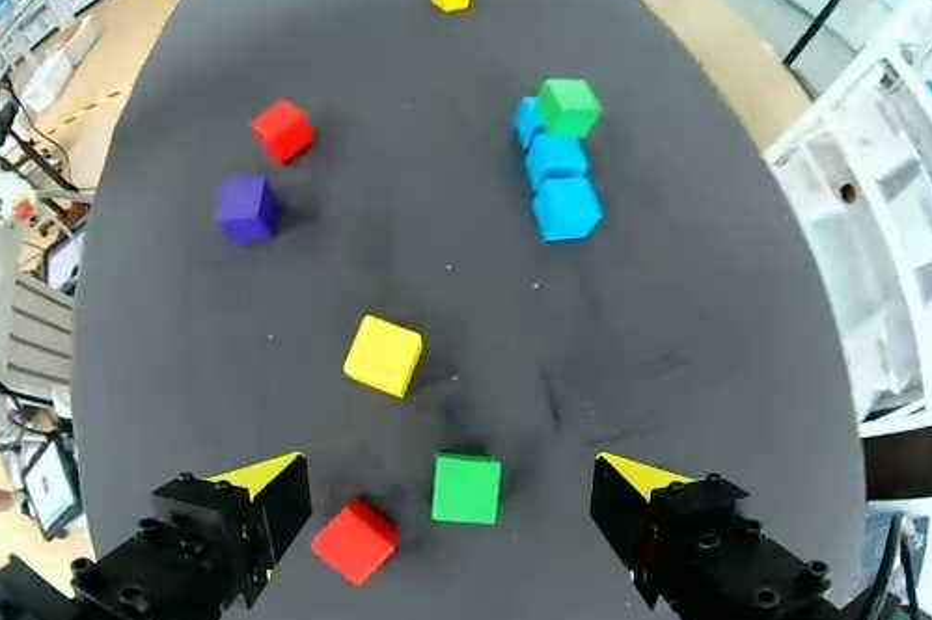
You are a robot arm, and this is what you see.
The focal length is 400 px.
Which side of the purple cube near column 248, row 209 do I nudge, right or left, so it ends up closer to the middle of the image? Left
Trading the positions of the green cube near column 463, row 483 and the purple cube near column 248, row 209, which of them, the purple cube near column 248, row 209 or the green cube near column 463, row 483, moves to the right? The purple cube
